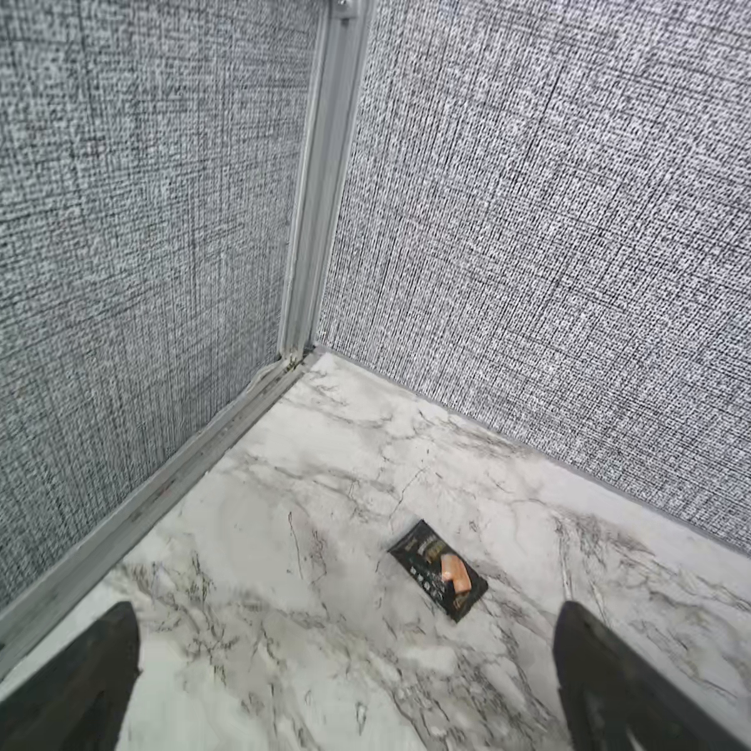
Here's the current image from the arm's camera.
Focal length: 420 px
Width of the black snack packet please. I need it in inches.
That'd be about 1.6 inches.

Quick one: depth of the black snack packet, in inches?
The black snack packet sits about 13.8 inches away.

